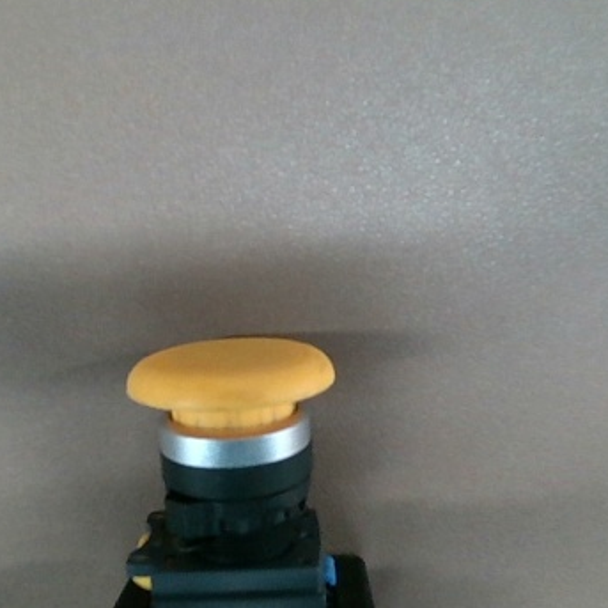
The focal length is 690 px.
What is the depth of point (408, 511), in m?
0.156
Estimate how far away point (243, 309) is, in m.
0.150
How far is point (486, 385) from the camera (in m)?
0.152
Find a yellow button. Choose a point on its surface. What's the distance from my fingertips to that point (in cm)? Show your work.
Where the fingertips would meet: pixel (249, 594), depth ≈ 16.4 cm
Yellow button: pixel (241, 385), depth ≈ 12.3 cm
Ahead = object depth - fingertip depth = 12.3 - 16.4 = -4.1 cm
Right of the fingertips ≈ 0.1 cm
Down from the fingertips ≈ -5.2 cm
Distance = sqrt(ahead^2 + right^2 + down^2) = sqrt((-4.1)^2 + 0.1^2 + (-5.2)^2) = 6.6 cm
